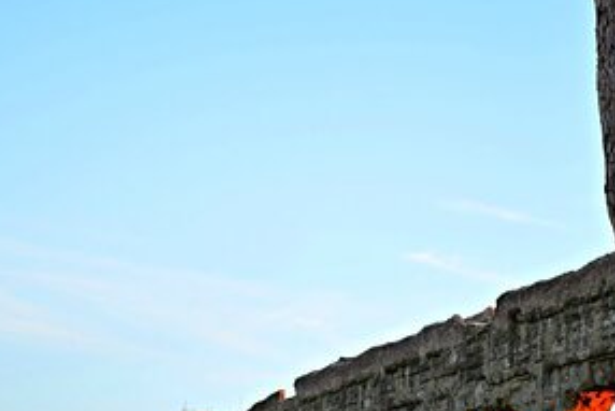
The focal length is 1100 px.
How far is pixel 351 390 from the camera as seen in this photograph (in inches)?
1177

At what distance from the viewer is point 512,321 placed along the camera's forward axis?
861 inches

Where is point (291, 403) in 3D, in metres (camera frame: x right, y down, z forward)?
(-0.51, 6.32, 35.11)

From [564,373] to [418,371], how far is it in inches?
258

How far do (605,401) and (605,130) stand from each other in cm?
1301

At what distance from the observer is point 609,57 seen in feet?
25.6

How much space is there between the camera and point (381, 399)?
27745mm

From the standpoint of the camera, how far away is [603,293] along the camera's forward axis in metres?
19.0

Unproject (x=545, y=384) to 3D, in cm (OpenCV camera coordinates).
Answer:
(449, 337, 2037)

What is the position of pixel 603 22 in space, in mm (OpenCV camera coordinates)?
(2146, -1328, 7958)

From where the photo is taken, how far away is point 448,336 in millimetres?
24751

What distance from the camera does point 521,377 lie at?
2125 centimetres

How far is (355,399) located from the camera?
29.5 m

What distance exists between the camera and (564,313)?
2017 cm
